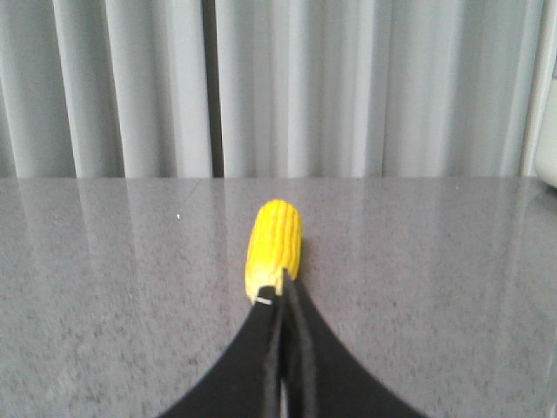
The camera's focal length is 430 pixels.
Query: Which is more close to camera, the spot at (126, 111) or the spot at (457, 228)?
Result: The spot at (457, 228).
Query: What's the range from the camera to the spot at (305, 346)?
Result: Approx. 3.2 inches.
Query: Which has more distance from the camera: the spot at (138, 216) or the spot at (466, 286)?
Result: The spot at (138, 216).
Query: depth from camera for the spot at (24, 162)
Result: Approx. 29.7 inches.
